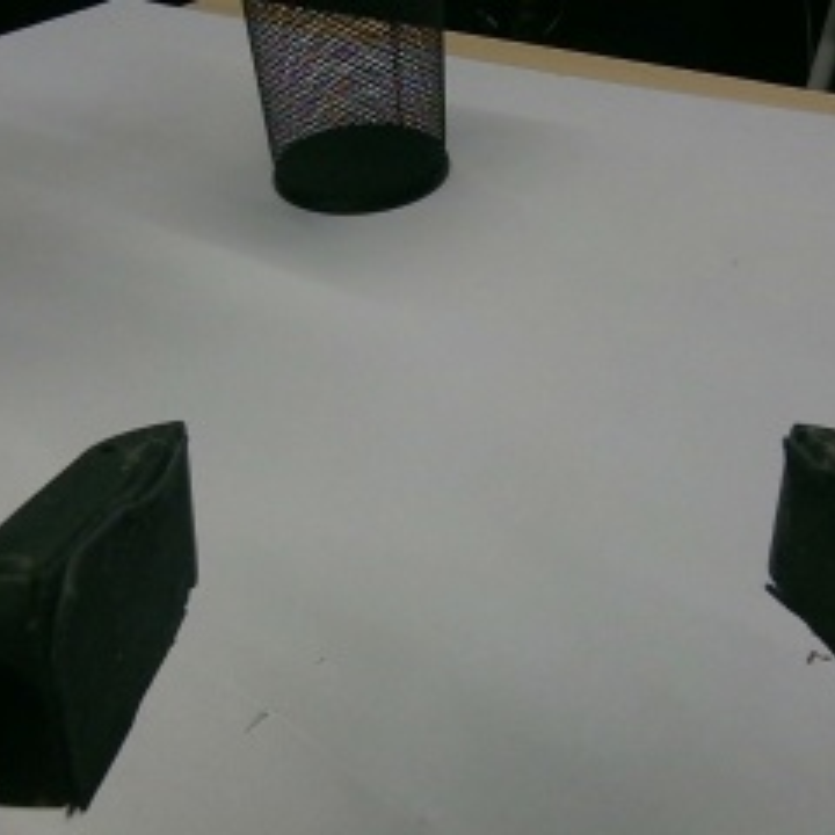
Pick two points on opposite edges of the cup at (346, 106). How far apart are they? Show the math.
Physical size ≈ 7.6 cm
Opposite edges: (261, 109), (442, 103)
Size in pixels = √((442 − 261)² + (109 − 103)²) = 181 px
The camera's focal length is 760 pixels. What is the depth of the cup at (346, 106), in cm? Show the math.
Depth = focal length × physical size / size in pixels = 760 × 7.6 / 181 = 31.9 cm
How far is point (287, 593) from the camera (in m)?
0.19
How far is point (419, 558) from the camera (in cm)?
19.7
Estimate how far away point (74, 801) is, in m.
0.07
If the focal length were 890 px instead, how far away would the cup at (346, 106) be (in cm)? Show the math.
Depth = focal length × physical size / size in pixels = 890 × 7.6 / 181 = 37.4 cm
